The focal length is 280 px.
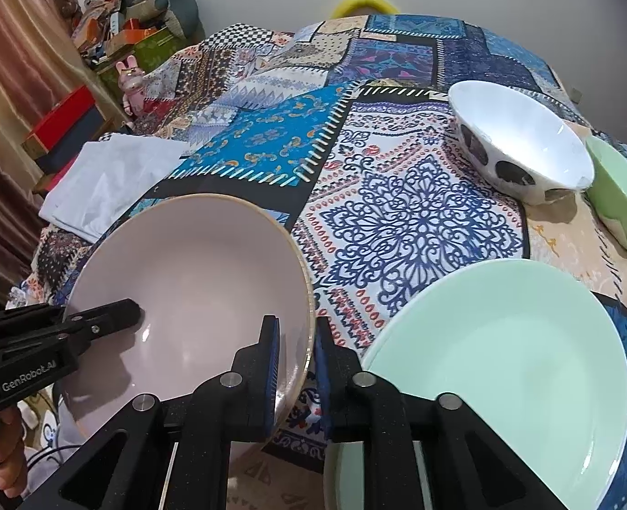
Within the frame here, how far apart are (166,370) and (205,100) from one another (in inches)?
30.63

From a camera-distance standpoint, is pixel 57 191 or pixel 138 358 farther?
pixel 57 191

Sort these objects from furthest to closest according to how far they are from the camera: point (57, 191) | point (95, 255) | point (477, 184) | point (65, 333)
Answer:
point (57, 191) > point (477, 184) > point (95, 255) > point (65, 333)

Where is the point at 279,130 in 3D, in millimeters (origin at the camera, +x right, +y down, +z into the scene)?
(-33, -125, 264)

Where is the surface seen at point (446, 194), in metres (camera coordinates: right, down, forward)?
(0.093, -0.042, 0.179)

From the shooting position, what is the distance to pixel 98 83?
0.97 metres

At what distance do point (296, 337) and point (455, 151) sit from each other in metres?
0.20

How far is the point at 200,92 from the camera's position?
0.70 meters

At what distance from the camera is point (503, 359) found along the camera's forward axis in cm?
11.7

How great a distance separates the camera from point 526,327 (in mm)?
119

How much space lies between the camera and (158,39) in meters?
0.94

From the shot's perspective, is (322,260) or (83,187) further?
(83,187)

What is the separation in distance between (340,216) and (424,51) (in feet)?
1.81

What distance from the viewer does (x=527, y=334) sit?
11.8 cm

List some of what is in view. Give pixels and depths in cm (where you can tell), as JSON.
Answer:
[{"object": "patchwork tablecloth", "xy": [413, 228], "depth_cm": 17.2}, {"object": "folded white cloth", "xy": [107, 182], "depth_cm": 49.3}, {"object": "small green bowl", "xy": [622, 196]}, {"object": "pink bowl", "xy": [190, 292], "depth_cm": 16.2}, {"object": "pale green plate", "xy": [504, 365], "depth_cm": 11.5}]

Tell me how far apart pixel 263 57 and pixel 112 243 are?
717mm

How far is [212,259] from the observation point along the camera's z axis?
0.522ft

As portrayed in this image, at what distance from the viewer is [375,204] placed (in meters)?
0.20
